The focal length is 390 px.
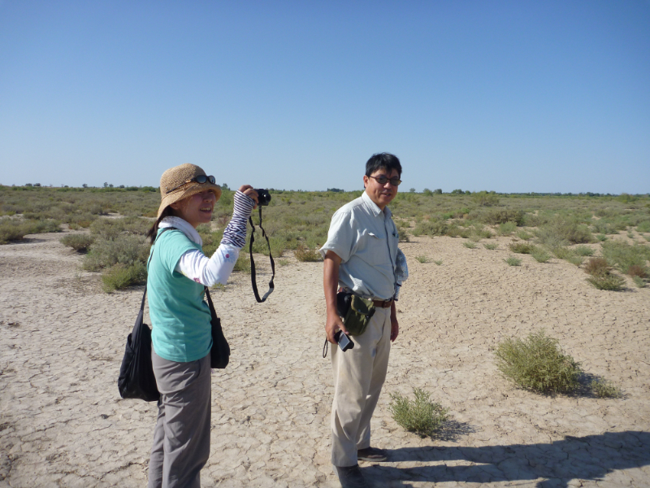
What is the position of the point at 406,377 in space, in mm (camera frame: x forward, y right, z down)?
(4391, 916, 1500)

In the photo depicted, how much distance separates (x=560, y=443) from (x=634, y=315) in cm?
455

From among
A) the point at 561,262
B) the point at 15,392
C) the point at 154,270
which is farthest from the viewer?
the point at 561,262

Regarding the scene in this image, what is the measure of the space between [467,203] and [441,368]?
1480 inches

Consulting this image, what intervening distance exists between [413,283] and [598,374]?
4.45 metres

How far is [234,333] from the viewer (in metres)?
5.75

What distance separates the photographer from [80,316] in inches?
241

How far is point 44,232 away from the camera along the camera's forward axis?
15.8 m

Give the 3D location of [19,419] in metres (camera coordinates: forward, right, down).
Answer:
(3.32, -2.59, 1.49)

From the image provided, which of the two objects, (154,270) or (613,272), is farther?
(613,272)

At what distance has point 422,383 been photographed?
4.26m

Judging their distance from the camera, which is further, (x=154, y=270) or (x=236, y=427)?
(x=236, y=427)

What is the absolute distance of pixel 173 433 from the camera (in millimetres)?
1784

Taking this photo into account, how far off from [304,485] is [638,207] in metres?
42.4

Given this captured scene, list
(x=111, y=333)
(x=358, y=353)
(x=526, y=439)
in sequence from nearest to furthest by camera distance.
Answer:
(x=358, y=353)
(x=526, y=439)
(x=111, y=333)

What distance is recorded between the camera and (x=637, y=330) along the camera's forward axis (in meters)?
5.70

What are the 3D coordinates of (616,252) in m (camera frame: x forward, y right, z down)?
(10.37, 7.72, 0.23)

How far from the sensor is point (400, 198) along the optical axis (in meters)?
47.6

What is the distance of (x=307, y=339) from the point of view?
18.3 ft

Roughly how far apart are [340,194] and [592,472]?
5162 cm

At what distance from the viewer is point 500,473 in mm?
2771

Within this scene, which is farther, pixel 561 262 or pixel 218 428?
pixel 561 262

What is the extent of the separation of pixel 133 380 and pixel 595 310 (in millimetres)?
7312
